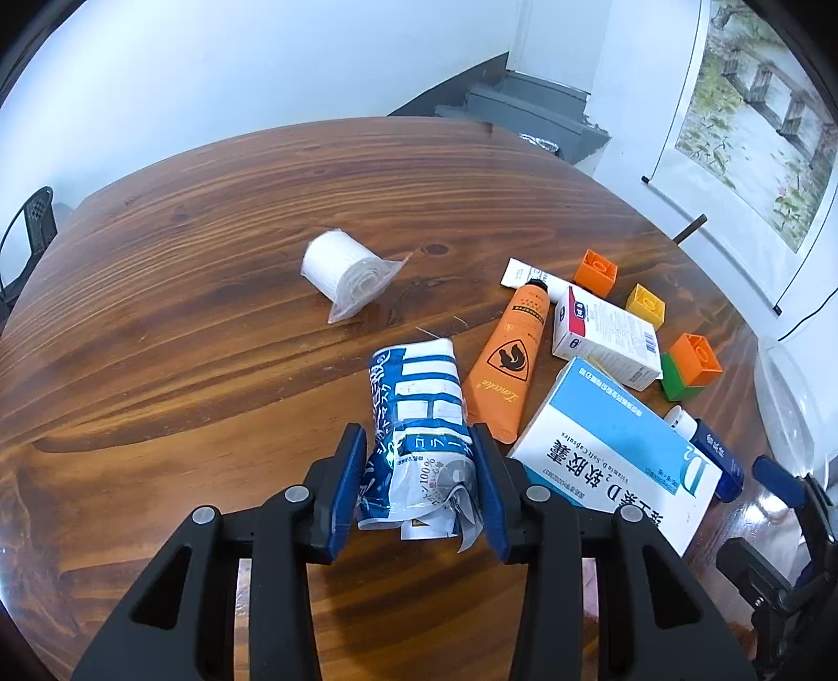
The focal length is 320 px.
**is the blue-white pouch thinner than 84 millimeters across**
Yes.

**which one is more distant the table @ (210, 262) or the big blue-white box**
The table.

